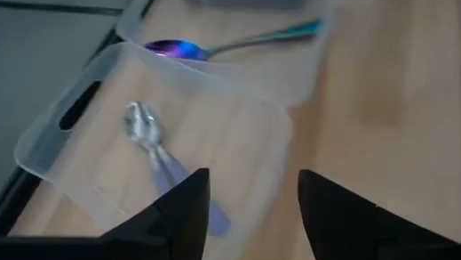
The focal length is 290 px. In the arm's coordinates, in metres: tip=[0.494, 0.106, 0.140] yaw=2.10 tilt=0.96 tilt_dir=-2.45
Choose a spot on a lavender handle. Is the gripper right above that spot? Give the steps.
Lavender handle: at (219, 224)
Where the gripper would land: (285, 257)
Error right in the image ≈ -0.052 m
Error up in the image ≈ 0.027 m
Image right, in the arm's axes = (cos(yaw), sin(yaw)) = (cos(2.10), sin(2.10)) = (-0.505, 0.863)
Image up, in the arm's axes = (-sin(yaw), cos(yaw)) = (-0.863, -0.505)
Move = error right · image right + error up · image up = -0.052 · (-0.505, 0.863) + 0.027 · (-0.863, -0.505) = (0.003, -0.059) m
Goal = tip + move = (0.494, 0.106) + (0.003, -0.059) = (0.497, 0.047) m
Distance to move = √(0.003² + (-0.059)²) = 0.059 m
Lined up (within 0.02 m)? 0.059 ≥ 0.02, so no
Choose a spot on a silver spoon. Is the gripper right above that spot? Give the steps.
Silver spoon: at (170, 173)
Where the gripper would land: (285, 257)
Error right in the image ≈ -0.098 m
Error up in the image ≈ 0.076 m
Image right, in the arm's axes = (cos(yaw), sin(yaw)) = (cos(2.10), sin(2.10)) = (-0.505, 0.863)
Image up, in the arm's axes = (-sin(yaw), cos(yaw)) = (-0.863, -0.505)
Move = error right · image right + error up · image up = -0.098 · (-0.505, 0.863) + 0.076 · (-0.863, -0.505) = (-0.016, -0.123) m
Goal = tip + move = (0.494, 0.106) + (-0.016, -0.123) = (0.478, -0.017) m
Distance to move = √((-0.016)² + (-0.123)²) = 0.124 m
Lined up (within 0.02 m)? 0.124 ≥ 0.02, so no
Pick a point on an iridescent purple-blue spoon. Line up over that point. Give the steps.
Iridescent purple-blue spoon: at (174, 48)
Where the gripper would land: (285, 257)
Error right in the image ≈ -0.099 m
Error up in the image ≈ 0.213 m
Image right, in the arm's axes = (cos(yaw), sin(yaw)) = (cos(2.10), sin(2.10)) = (-0.505, 0.863)
Image up, in the arm's axes = (-sin(yaw), cos(yaw)) = (-0.863, -0.505)
Move = error right · image right + error up · image up = -0.099 · (-0.505, 0.863) + 0.213 · (-0.863, -0.505) = (-0.134, -0.193) m
Goal = tip + move = (0.494, 0.106) + (-0.134, -0.193) = (0.360, -0.087) m
Distance to move = √((-0.134)² + (-0.193)²) = 0.235 m
Lined up to begin with (within 0.02 m)? 0.235 ≥ 0.02, so no
